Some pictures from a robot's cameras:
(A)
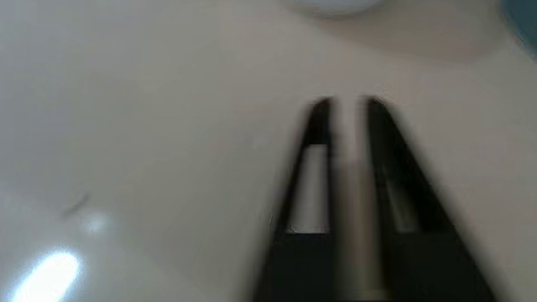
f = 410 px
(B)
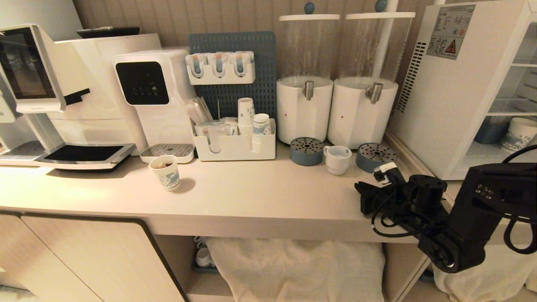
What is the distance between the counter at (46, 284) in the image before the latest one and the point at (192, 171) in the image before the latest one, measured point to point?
5 cm

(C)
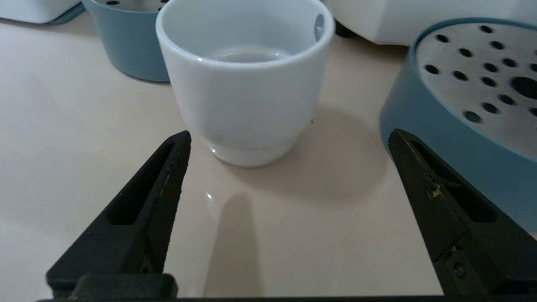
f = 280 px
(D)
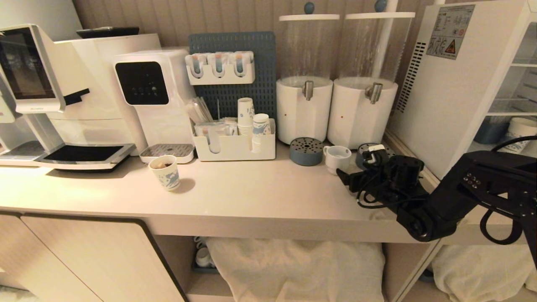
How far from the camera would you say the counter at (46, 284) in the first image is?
13 cm

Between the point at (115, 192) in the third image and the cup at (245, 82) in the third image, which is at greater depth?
the point at (115, 192) in the third image

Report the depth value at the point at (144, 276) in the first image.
13 cm

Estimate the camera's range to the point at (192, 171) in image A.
15 cm

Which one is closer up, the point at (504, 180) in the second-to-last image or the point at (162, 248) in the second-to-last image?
the point at (162, 248) in the second-to-last image

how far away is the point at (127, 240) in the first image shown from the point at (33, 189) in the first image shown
4 cm

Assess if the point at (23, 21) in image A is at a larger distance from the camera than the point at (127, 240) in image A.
yep

